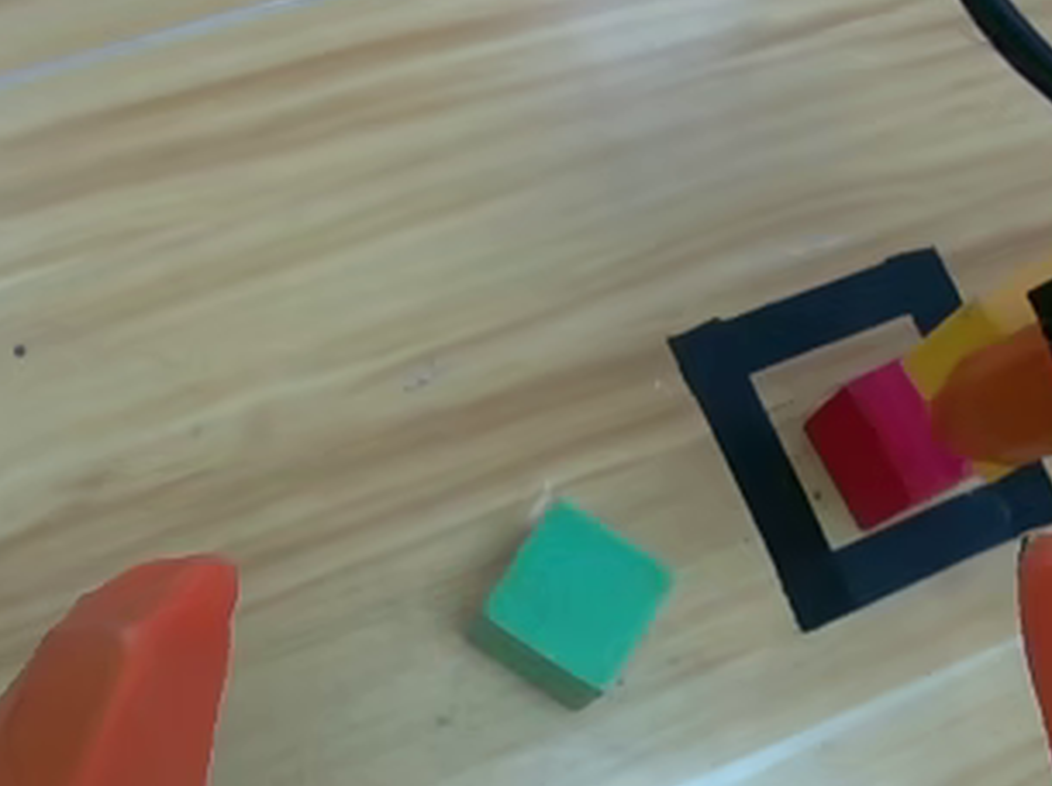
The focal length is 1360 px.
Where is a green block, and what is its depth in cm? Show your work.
Position in the image: (563, 622)
Endpoints: (528, 676), (617, 536)
Size in the image = sqrt((617 - 528)**2 + (676 - 536)**2) = 166 px
Real size ~ 4.6 cm
Depth = focal length * real size / size in the image = 1360 * 4.6 / 166 = 37.7 cm
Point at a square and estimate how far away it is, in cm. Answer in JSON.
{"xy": [826, 580], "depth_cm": 42.4}
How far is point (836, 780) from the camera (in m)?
0.408
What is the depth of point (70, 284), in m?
0.413
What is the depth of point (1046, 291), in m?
0.279
